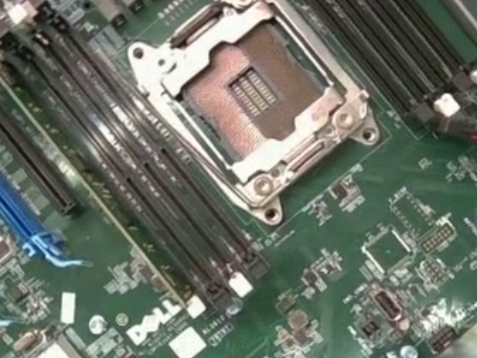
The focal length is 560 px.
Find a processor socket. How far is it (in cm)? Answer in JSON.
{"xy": [248, 87], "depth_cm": 24.9}
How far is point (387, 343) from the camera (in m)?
0.25
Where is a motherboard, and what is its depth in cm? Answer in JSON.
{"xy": [132, 167], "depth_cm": 25.1}
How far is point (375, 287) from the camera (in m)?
0.25
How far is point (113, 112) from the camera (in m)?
0.25
